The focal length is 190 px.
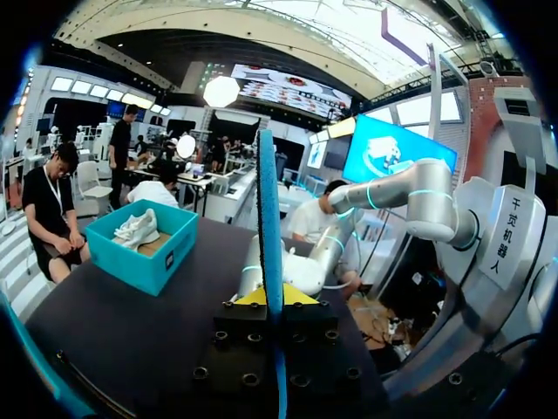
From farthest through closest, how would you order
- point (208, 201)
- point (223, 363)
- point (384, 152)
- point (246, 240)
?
point (208, 201) → point (384, 152) → point (246, 240) → point (223, 363)

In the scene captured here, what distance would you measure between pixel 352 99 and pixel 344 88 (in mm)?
531

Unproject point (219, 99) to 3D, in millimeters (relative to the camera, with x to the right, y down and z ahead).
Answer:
(-1576, -3093, 4119)

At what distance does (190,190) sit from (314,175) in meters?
4.880

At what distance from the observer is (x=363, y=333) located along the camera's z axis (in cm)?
129.7

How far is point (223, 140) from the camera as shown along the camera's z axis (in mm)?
5378

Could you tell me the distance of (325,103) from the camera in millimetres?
5416

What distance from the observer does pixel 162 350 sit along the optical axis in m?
0.268

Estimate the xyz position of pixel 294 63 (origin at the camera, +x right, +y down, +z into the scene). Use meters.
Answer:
(0.514, -4.637, 4.290)

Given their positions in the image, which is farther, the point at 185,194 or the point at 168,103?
the point at 168,103

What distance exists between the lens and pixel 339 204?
66.8cm

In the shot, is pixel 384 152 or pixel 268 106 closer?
pixel 384 152

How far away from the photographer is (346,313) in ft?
1.856

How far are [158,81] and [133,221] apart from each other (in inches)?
274.48

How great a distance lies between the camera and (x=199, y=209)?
8.231 feet

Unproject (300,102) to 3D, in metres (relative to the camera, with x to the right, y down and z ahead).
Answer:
(0.779, -3.802, 5.479)

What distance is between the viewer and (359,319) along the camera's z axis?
148.3 centimetres

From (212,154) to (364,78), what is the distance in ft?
17.630

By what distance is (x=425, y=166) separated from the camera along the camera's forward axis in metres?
0.306

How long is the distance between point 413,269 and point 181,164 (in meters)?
3.060

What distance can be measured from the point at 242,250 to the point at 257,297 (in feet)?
2.457

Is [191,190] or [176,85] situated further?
[176,85]

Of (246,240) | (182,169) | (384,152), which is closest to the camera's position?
(246,240)
